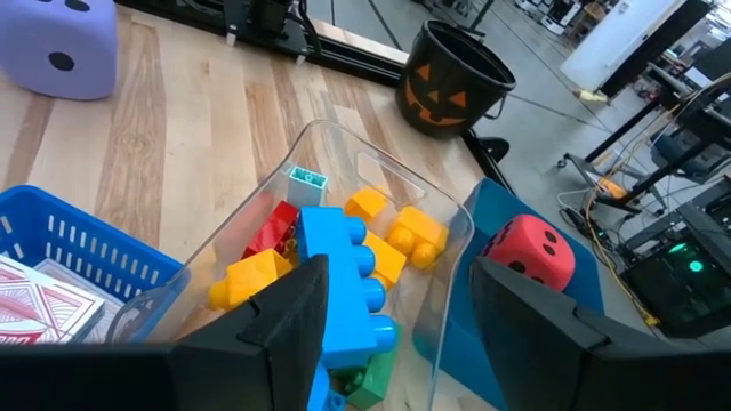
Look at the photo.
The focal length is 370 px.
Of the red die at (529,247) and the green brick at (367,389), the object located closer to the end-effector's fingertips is the green brick.
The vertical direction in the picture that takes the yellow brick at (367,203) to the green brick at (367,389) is down.
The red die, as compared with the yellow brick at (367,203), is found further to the right in the image.
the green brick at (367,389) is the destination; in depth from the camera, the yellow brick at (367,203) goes closer
